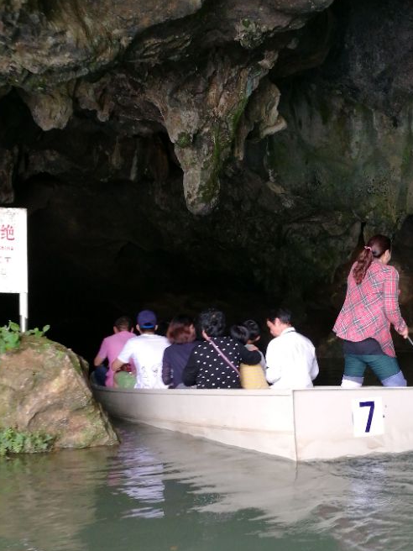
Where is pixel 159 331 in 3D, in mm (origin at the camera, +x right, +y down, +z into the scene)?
(-1278, 1561, 20495)

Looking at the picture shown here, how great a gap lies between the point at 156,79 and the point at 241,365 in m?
4.67

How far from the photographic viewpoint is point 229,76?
10.3 metres

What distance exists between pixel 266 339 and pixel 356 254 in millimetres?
5538

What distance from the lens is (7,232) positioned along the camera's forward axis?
7.73 m

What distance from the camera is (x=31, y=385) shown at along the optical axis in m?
7.02

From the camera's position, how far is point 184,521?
4.46 m

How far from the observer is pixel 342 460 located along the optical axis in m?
6.07

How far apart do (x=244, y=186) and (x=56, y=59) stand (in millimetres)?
7659

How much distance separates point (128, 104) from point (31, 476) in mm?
6619

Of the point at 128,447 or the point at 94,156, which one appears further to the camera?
the point at 94,156

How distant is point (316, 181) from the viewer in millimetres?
14913

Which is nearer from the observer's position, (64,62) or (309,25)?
(64,62)

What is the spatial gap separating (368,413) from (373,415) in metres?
0.05

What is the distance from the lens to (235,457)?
6401mm

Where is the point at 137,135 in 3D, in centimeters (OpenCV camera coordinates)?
(-119, -240, 1345)

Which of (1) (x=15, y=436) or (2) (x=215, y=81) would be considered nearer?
(1) (x=15, y=436)

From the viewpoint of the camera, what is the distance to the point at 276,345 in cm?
681

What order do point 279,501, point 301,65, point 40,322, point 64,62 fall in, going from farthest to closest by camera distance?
point 40,322 > point 301,65 > point 64,62 > point 279,501

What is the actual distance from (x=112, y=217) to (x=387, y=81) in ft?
22.0

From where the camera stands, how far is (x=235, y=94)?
10377 millimetres

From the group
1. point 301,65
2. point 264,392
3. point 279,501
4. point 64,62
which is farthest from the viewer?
point 301,65

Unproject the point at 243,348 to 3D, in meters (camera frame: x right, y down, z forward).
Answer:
(0.36, 0.72, 7.25)
